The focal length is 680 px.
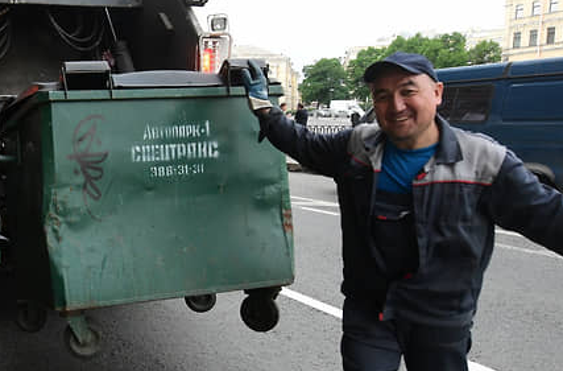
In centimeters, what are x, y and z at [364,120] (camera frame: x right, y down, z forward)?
(124, -98, 1064)

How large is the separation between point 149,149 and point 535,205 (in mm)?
1548

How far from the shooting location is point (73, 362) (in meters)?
4.08

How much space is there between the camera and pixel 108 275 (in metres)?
2.88

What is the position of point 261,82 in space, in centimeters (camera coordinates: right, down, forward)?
(-9, -45, 301)

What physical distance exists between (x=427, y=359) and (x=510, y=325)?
279cm

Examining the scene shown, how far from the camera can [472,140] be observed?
254 centimetres

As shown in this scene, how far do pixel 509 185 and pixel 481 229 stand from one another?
0.61 feet

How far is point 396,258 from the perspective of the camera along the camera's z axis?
8.31ft

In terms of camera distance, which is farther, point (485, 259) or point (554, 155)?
point (554, 155)

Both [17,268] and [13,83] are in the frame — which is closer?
[17,268]

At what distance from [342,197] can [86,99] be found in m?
1.14

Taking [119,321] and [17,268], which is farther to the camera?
[119,321]

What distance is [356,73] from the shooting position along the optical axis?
8143 cm

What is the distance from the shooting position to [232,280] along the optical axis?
3.14 meters

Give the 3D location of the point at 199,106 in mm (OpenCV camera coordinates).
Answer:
(-369, -352, 3029)

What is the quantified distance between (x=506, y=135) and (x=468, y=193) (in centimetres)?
854

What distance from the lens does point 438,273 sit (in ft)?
8.18

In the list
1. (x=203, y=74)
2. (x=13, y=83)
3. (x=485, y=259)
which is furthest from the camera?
(x=13, y=83)

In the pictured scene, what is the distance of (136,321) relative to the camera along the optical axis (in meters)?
4.87

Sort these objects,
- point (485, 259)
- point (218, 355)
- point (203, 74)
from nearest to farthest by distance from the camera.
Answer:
point (485, 259)
point (203, 74)
point (218, 355)

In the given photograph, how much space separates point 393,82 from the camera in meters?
2.54

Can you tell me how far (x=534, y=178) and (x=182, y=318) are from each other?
123 inches
